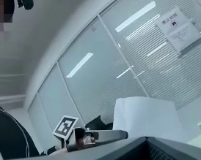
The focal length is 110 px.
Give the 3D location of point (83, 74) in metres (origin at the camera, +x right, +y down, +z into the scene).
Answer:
(-0.253, -0.085, 1.740)

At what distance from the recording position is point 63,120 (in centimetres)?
33.4

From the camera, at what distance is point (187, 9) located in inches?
33.38

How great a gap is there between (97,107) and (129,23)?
118.0 cm

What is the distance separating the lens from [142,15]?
1.184 meters

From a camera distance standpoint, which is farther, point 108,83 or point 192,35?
point 108,83

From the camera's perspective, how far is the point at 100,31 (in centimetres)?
155.1

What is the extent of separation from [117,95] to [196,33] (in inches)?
45.76

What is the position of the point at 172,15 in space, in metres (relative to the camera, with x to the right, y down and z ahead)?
(0.715, -0.739, 0.942)

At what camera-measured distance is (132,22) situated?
1259mm

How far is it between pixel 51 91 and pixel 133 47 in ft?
5.968

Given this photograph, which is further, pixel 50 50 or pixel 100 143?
pixel 50 50

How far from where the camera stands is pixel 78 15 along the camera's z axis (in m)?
1.859

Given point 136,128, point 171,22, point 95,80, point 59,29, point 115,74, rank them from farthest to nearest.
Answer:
point 59,29
point 95,80
point 115,74
point 171,22
point 136,128

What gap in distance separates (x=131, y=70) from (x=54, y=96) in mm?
1639

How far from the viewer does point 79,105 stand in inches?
70.99

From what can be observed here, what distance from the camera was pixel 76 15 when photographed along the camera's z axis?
189.2cm
